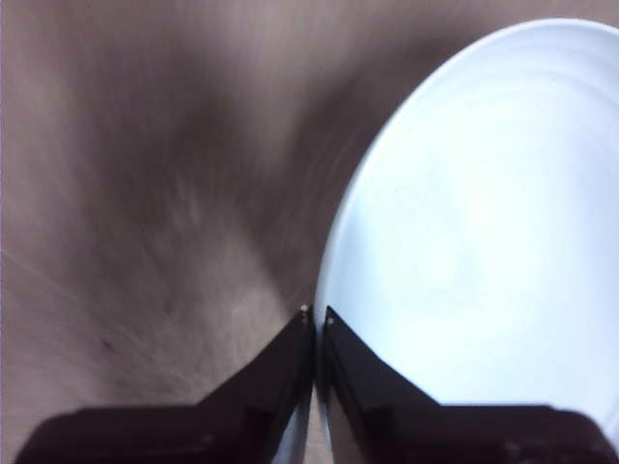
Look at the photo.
- Using depth, how far is pixel (x=544, y=113) from pixel (x=103, y=349)?
[a] 11.2 centimetres [b] 41.5 centimetres [c] 5.8 centimetres [d] 21.5 centimetres
- d
- Tell me the distance from the viewpoint to pixel (x=583, y=46).
[a] 16.4 centimetres [b] 30.7 centimetres [c] 8.8 centimetres
- a
- What is the distance between the camera and pixel (x=337, y=43)?
[a] 3.0 centimetres [b] 5.9 centimetres [c] 22.4 centimetres [d] 11.5 centimetres
- c
